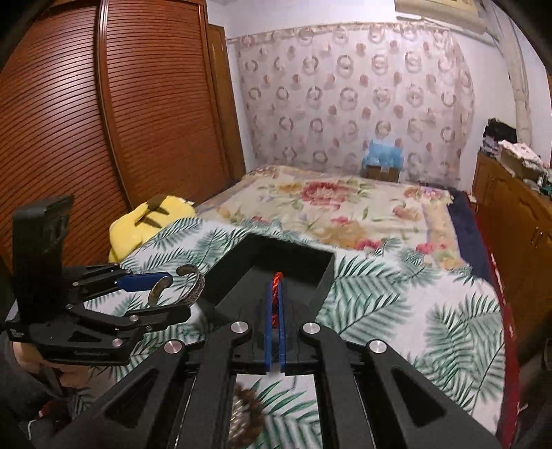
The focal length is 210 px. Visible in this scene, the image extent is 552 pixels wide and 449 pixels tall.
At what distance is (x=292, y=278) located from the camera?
0.29 meters

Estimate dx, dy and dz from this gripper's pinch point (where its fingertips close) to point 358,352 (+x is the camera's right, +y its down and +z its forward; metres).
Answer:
(0.031, 0.009, -0.061)

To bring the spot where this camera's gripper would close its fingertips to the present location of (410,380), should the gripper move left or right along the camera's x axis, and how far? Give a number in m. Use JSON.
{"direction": "right", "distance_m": 0.042}

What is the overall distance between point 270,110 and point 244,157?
633mm

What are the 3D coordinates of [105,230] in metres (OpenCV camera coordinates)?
(-0.765, -0.010, 0.733)

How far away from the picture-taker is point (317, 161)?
80.88 inches

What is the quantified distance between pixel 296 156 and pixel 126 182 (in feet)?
5.64

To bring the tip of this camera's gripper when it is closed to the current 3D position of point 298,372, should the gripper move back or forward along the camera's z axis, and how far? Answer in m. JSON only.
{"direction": "back", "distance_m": 0.064}

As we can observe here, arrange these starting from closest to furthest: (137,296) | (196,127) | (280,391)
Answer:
(280,391) → (137,296) → (196,127)

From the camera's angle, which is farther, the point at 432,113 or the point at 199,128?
the point at 432,113

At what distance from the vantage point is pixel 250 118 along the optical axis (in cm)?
208.0

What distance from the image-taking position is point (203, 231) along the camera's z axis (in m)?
0.44

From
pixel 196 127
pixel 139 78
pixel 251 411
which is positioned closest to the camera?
pixel 251 411

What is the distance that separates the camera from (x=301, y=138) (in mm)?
1990

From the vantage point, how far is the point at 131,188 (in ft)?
2.63

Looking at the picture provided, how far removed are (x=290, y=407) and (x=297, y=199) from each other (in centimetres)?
104.3

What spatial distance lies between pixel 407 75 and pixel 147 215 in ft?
6.97

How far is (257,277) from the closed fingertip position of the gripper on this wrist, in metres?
0.18

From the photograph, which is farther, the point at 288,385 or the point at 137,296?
the point at 137,296

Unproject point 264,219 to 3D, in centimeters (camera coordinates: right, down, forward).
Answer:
(-4.9, -6.5, 99.0)

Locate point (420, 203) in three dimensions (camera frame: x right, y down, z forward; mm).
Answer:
(792, -163, 955)

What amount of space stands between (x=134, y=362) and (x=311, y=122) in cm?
213.9

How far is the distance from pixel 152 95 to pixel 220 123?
0.53 m

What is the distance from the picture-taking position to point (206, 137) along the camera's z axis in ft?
3.83

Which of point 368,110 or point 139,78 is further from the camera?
point 368,110

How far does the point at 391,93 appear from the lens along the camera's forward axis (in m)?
1.36

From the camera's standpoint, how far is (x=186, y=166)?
3.547ft
